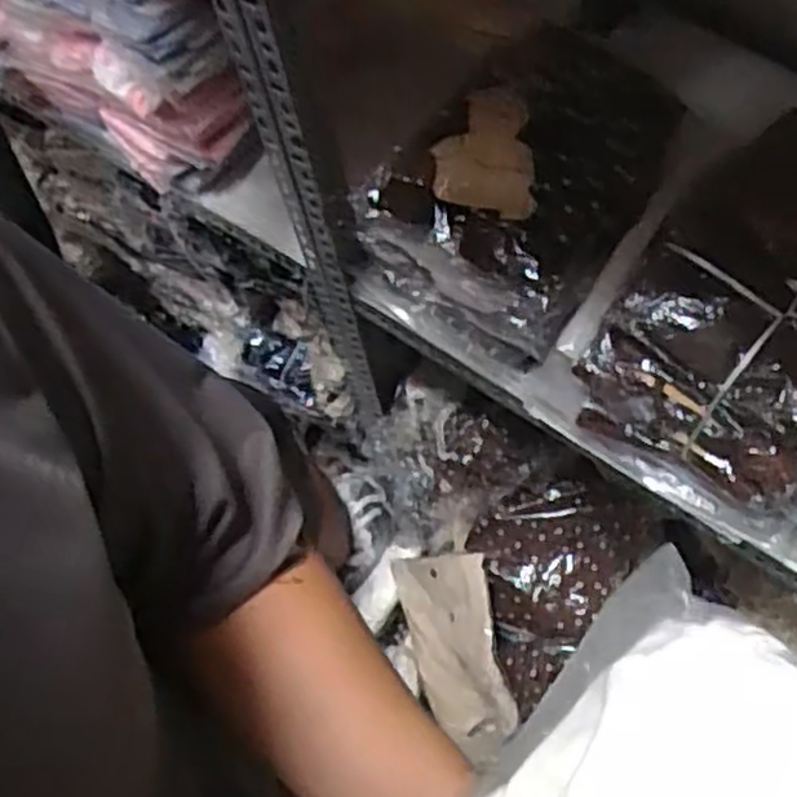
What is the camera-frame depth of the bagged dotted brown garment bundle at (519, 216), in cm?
87.9
